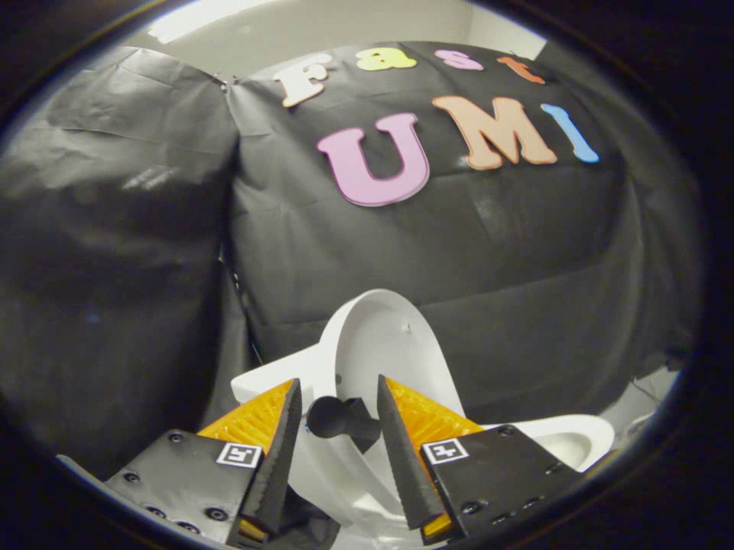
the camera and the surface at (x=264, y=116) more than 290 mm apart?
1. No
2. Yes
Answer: 2
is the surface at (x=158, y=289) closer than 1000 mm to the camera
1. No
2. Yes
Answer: 2
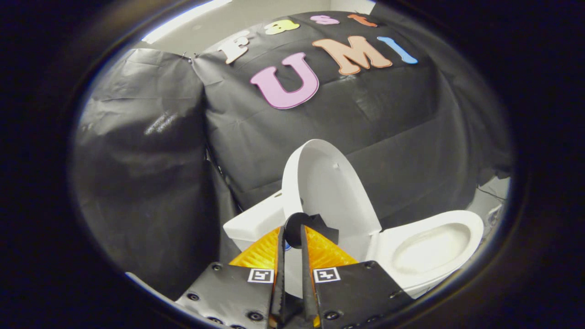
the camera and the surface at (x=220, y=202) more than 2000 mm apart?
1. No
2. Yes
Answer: 1
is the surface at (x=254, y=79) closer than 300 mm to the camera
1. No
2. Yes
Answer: 1
